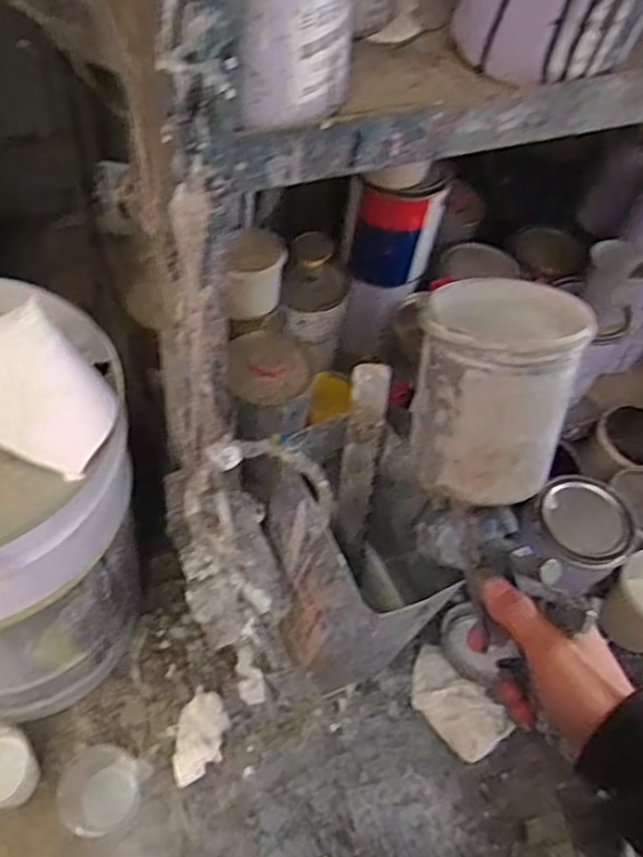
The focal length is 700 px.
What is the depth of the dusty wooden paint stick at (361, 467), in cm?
65.2
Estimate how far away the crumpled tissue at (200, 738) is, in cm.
69.1
